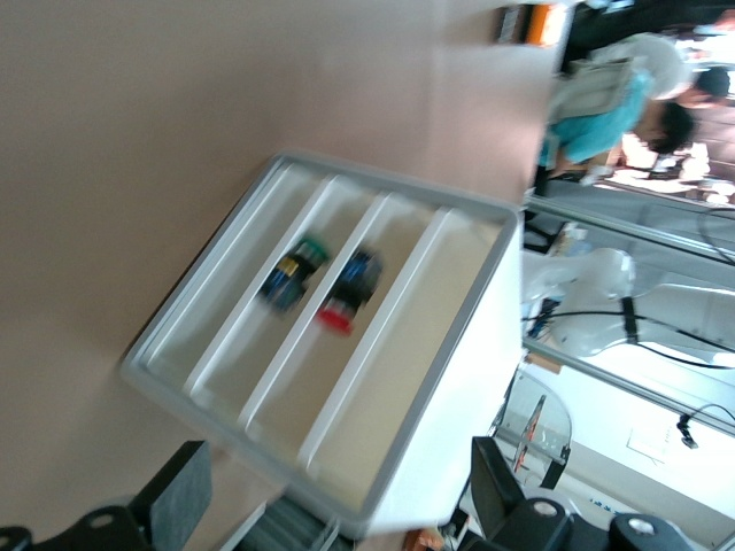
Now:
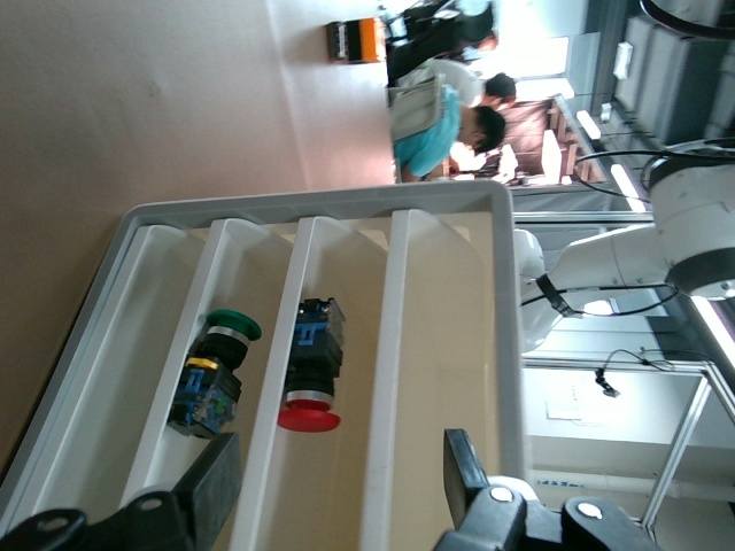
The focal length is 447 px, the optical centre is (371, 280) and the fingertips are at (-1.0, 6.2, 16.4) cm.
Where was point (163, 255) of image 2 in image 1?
[292, 187]
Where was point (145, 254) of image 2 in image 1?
[281, 182]
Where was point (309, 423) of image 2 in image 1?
[333, 328]
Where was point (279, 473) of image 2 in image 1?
[306, 350]
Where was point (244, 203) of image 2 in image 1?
[352, 167]
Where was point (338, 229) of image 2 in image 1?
[402, 207]
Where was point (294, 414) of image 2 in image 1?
[326, 319]
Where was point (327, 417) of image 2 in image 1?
[345, 329]
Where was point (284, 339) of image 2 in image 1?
[335, 270]
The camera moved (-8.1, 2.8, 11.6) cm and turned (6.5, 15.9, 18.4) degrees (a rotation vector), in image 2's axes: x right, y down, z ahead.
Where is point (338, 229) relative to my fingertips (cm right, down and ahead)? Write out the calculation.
Match in image 1: (402, 207)
Lens distortion: small
Corrected for the turn = (402, 207) rotated by (-6.5, -15.9, -18.4) degrees = (262, 271)
Disparity in x = 262 - 338 = -76 px
Pixels from centre = 262 - 371 = -109 px
Depth = (focal length · move right - pixels from centre · move ahead) / disparity = (447 · (-8.1) - (-109) · 11.6) / (-76) = (-3620.7 - (-1264.4)) / (-76) = -2356.3 / (-76) = 31.0 cm
Right of the camera = (x - centre x) · depth / focal length = (338 - 371) · 31.0 / 447 = -2.3 cm
Down from the camera = (y - centre y) · depth / focal length = (229 - 280) · 31.0 / 447 = -3.5 cm
Offset = (right, down, depth) - fingertips = (-2.3, -3.5, 31.0) - (-1.0, 6.2, 16.4) = (-1.3, -9.7, 14.6) cm
Is that point where the fingertips would close? no
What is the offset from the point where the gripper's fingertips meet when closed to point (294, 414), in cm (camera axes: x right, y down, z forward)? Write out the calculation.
Match in image 1: (326, 319)
Lens distortion: small
Corrected for the turn = (326, 319) rotated by (-6.5, -15.9, -18.4) degrees = (219, 409)
Disparity in x = 219 - 294 = -75 px
Pixels from centre = 219 - 371 = -152 px
Depth = (focal length · move right - pixels from centre · move ahead) / disparity = (447 · (-8.1) - (-152) · 11.6) / (-75) = (-3620.7 - (-1763.2)) / (-75) = -1857.5 / (-75) = 24.8 cm
Right of the camera = (x - centre x) · depth / focal length = (294 - 371) · 24.8 / 447 = -4.3 cm
Down from the camera = (y - centre y) · depth / focal length = (414 - 280) · 24.8 / 447 = 7.4 cm
Offset = (right, down, depth) - fingertips = (-4.3, 7.4, 24.8) - (-1.0, 6.2, 16.4) = (-3.3, 1.2, 8.4) cm
Is that point where the fingertips would close? no
